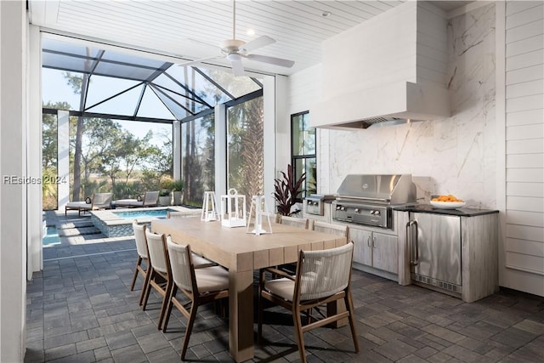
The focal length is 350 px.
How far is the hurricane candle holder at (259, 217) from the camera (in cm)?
298.8
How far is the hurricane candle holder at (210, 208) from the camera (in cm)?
383.6
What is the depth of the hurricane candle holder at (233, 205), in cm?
338.1
